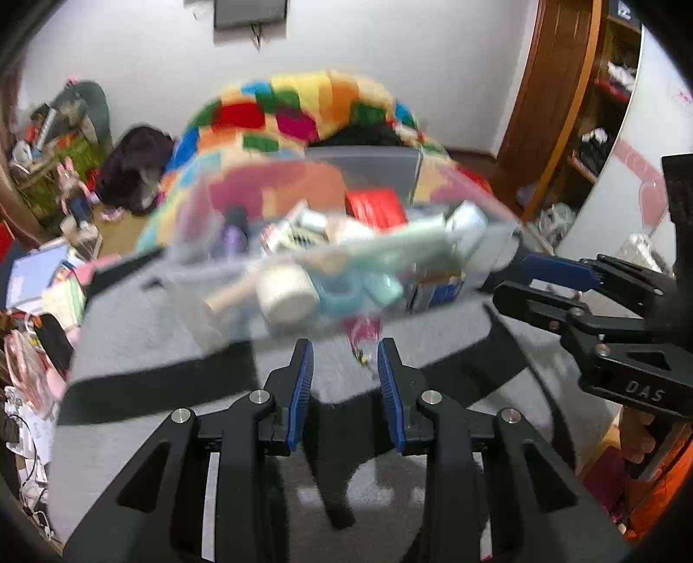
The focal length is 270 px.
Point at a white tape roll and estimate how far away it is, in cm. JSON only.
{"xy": [286, 295], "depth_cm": 15.3}
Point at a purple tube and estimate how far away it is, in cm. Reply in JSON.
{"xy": [234, 234], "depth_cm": 21.9}
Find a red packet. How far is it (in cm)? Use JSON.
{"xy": [375, 208], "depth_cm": 26.4}
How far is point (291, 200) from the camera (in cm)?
27.2
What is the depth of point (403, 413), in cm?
7.0
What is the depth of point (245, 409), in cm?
7.1
